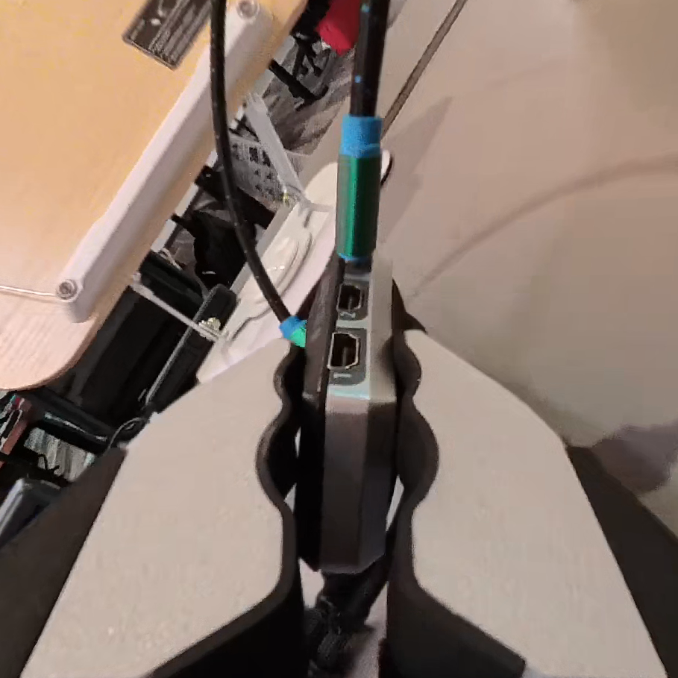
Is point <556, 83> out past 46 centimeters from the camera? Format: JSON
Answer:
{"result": false}
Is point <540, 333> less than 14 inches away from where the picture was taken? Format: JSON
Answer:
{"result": true}
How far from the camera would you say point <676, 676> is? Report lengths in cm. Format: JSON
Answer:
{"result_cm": 5.8}
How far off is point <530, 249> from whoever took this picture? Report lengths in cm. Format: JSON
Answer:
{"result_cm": 25.1}
